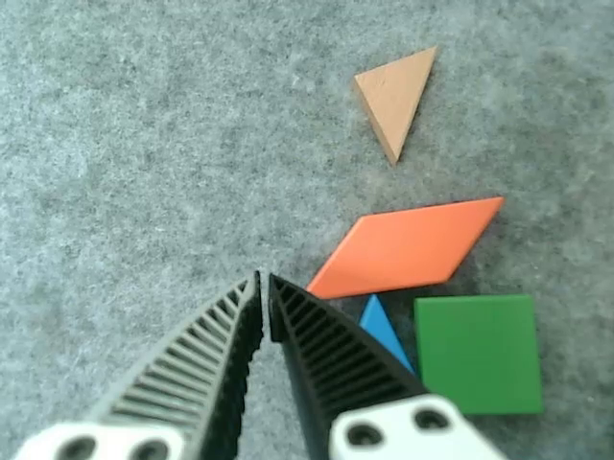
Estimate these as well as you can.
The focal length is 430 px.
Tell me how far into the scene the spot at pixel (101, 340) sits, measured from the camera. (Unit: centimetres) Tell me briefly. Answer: Somewhere near 15.2 cm.
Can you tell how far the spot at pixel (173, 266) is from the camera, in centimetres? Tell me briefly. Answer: 15.5 cm or so.
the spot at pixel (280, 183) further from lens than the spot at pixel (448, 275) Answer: Yes
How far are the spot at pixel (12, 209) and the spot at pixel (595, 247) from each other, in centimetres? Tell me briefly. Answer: It comes to 21.0 cm.
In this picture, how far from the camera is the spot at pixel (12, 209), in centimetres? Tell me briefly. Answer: Approximately 16.3 cm.
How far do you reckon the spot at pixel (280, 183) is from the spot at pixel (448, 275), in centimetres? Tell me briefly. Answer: 6.6 cm or so.
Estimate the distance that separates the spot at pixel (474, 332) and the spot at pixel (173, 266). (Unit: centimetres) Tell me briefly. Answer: Around 10.4 cm, point to point.
